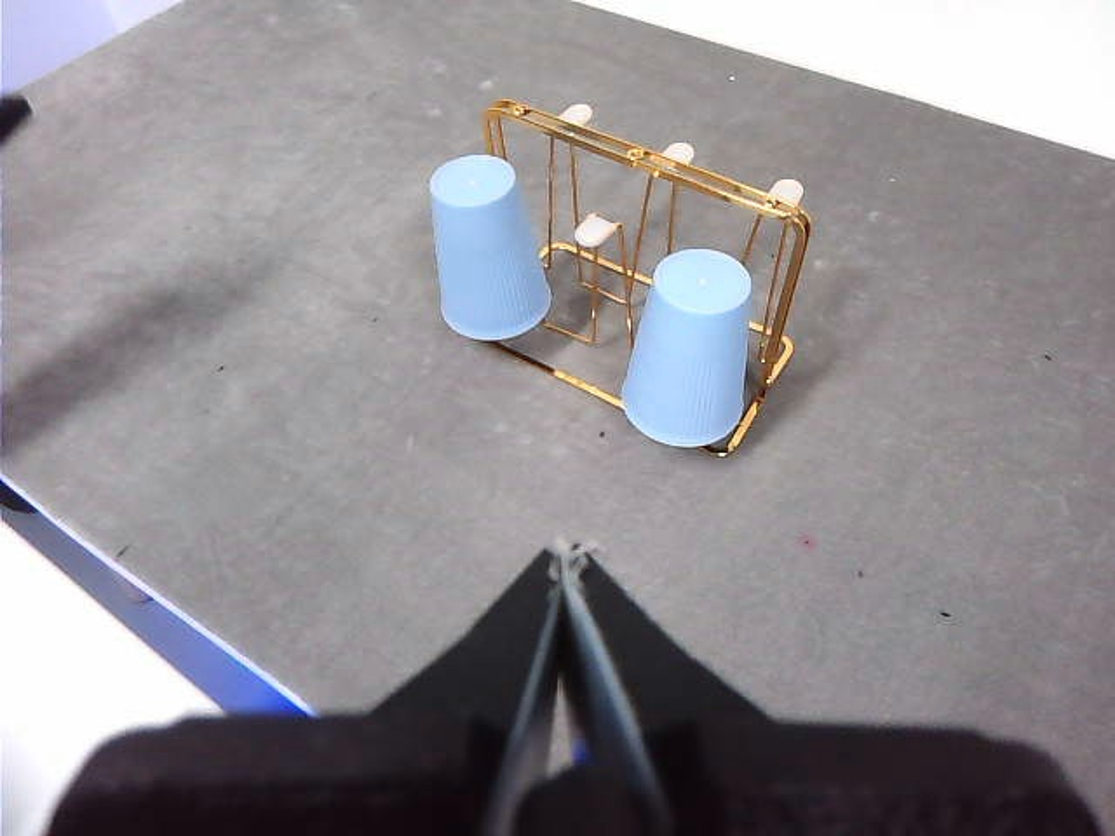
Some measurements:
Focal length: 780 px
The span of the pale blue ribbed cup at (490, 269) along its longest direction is 12 cm.
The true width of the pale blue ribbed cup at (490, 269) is 7 cm.
